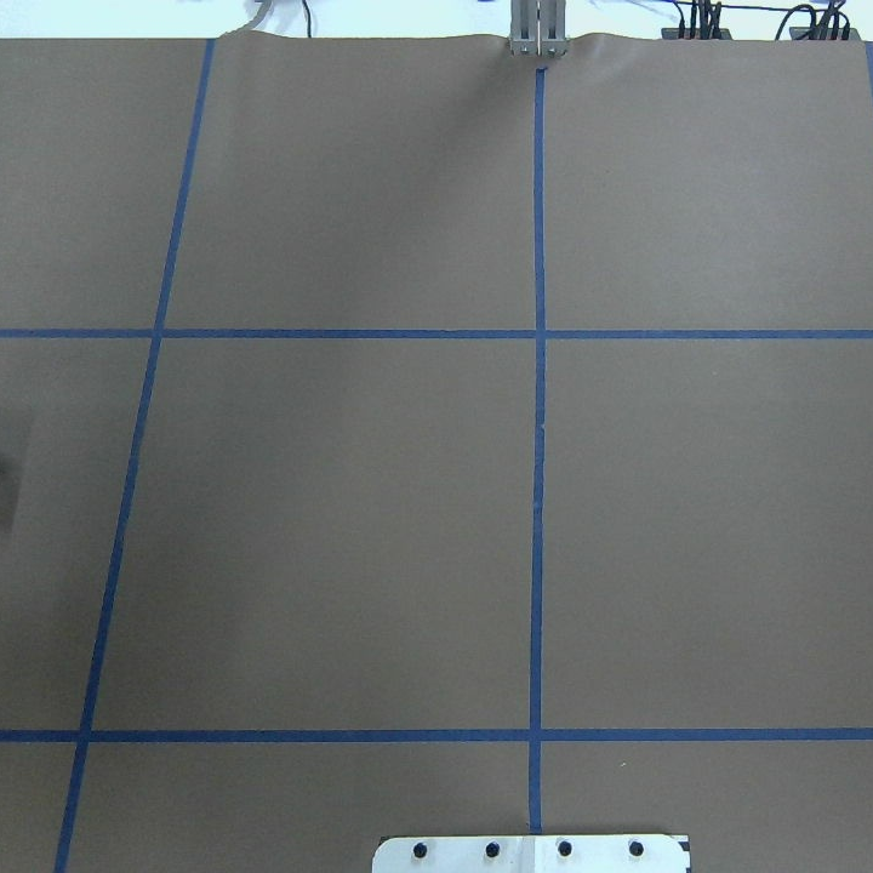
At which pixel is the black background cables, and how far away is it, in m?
(706, 15), 1.131 m
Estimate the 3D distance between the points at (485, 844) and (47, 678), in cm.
42.4
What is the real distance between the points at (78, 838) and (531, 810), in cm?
38.9
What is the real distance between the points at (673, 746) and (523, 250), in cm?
53.3
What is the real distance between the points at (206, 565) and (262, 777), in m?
0.20
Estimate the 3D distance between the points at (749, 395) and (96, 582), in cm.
66.5
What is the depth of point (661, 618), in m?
0.80
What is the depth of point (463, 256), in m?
0.94
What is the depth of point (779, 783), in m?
0.75
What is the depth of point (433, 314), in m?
0.91
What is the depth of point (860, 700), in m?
0.77
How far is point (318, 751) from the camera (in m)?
0.75
